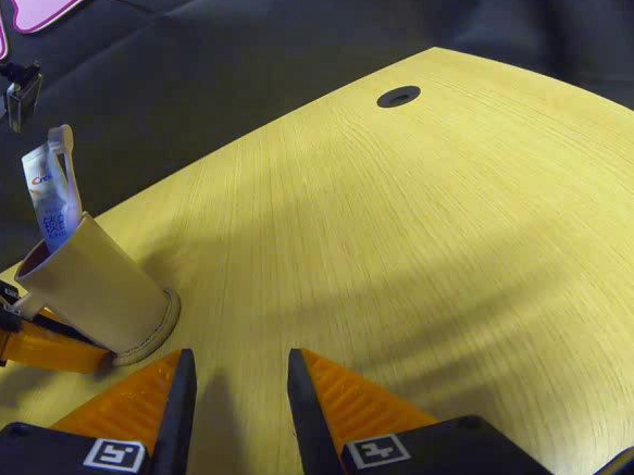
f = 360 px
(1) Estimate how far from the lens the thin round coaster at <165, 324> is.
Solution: Approx. 24.2cm.
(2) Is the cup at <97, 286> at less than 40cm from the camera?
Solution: Yep.
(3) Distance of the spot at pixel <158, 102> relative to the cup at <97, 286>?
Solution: Approx. 35.2cm.
